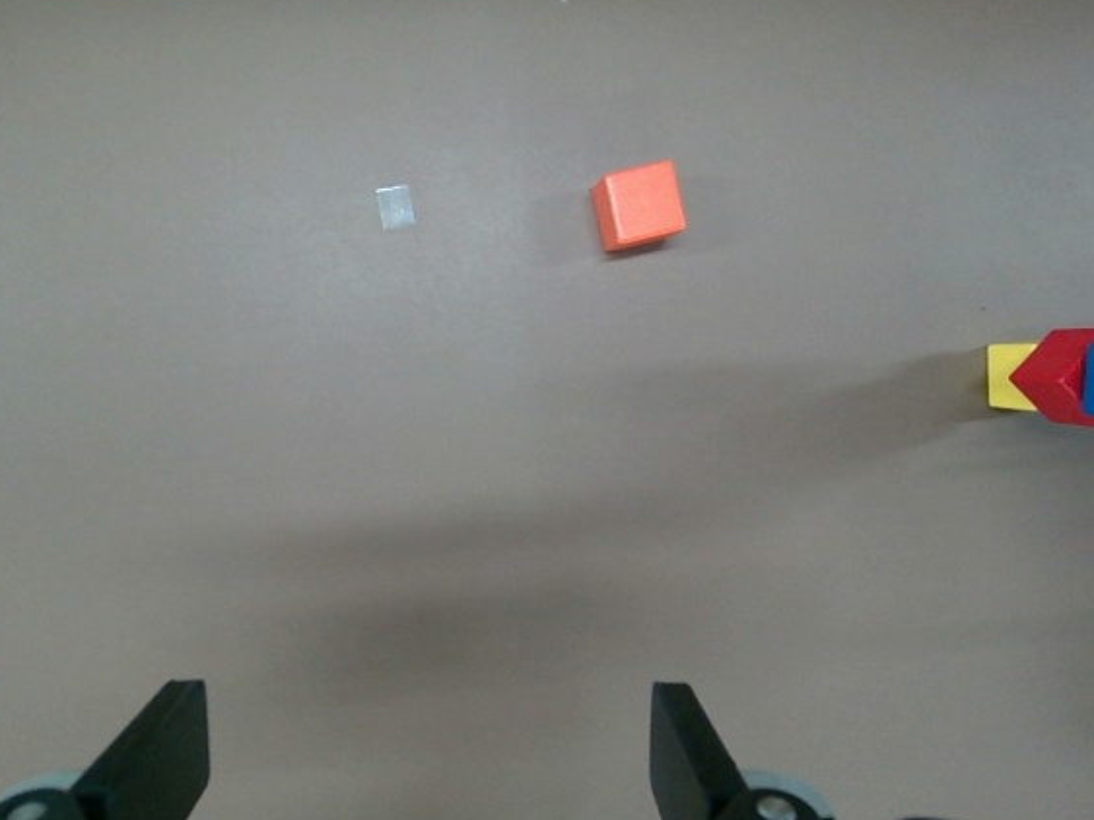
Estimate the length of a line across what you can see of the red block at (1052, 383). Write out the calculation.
Physical size ≈ 6.3 cm
Edge pixels: (1052, 333), (1052, 420)
Size in the image = 420 − 333 = 87 px
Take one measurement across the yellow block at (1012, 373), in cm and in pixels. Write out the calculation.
Physical size ≈ 5.0 cm
Edge pixels: (1012, 344), (1012, 409)
Size in the image = 409 − 344 = 65 px
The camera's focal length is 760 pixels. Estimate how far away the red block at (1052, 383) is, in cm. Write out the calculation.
Distance = focal length × physical size / size in the image = 760 × 6.3 / 87 = 55.0 cm
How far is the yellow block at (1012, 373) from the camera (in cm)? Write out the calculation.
Distance = focal length × physical size / size in the image = 760 × 5.0 / 65 = 58.5 cm
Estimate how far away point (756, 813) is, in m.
0.10
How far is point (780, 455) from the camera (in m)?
0.59
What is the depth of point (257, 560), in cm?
58.0
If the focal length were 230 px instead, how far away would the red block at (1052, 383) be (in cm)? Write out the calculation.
Distance = focal length × physical size / size in the image = 230 × 6.3 / 87 = 16.7 cm
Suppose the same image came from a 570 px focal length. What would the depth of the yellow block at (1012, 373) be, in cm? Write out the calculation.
Distance = focal length × physical size / size in the image = 570 × 5.0 / 65 = 43.8 cm
